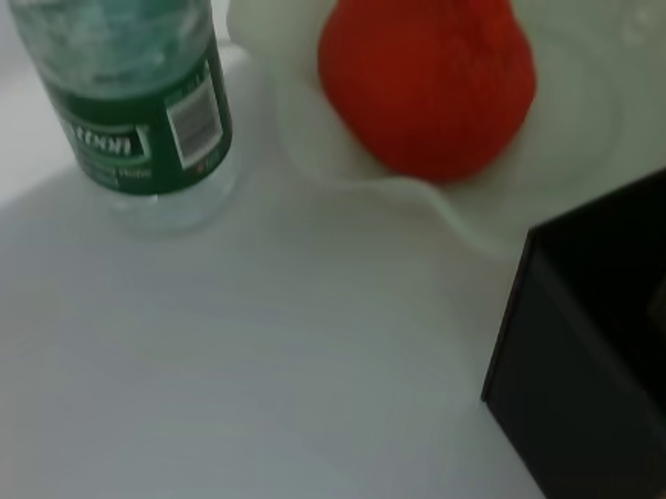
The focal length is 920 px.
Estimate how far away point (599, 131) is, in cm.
38.4
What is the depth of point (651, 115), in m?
0.387
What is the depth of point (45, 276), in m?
0.353
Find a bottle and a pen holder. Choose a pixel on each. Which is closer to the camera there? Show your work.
Bottle: pixel (141, 107), depth ≈ 29.8 cm
Pen holder: pixel (628, 414), depth ≈ 23.4 cm
Compare the depths: 23.4 < 29.8
Answer: pen holder
